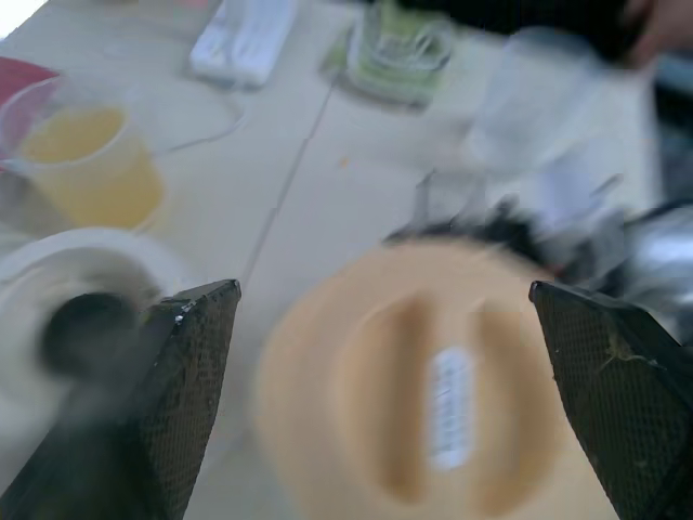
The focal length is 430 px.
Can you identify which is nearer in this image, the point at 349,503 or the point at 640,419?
the point at 640,419

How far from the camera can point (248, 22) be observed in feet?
1.713

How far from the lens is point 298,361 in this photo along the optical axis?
155mm

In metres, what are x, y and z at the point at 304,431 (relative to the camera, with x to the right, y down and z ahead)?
(-0.014, 0.057, 0.144)

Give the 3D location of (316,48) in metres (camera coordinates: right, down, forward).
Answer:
(-0.037, -0.275, 0.542)

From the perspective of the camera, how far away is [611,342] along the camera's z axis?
70 millimetres

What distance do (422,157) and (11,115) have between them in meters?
0.371

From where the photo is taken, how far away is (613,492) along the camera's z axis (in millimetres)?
70

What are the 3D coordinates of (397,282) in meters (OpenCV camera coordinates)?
(0.021, 0.008, 0.170)

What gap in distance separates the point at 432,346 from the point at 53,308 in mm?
197

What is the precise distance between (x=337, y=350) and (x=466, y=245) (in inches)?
2.88

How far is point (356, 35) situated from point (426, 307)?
0.481 meters

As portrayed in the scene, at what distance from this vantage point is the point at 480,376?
0.155 meters

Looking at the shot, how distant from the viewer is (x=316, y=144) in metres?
0.467

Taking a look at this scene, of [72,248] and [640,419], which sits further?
[72,248]

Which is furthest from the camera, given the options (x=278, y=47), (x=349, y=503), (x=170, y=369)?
(x=278, y=47)

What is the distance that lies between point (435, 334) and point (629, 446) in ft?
0.302

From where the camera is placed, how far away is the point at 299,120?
483 millimetres

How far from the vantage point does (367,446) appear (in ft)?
0.473

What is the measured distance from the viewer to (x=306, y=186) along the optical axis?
43.8 centimetres

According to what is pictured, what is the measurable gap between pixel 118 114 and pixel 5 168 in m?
0.092

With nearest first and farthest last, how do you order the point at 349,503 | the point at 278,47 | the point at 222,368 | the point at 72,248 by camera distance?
the point at 222,368 → the point at 349,503 → the point at 72,248 → the point at 278,47

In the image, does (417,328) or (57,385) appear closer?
(417,328)
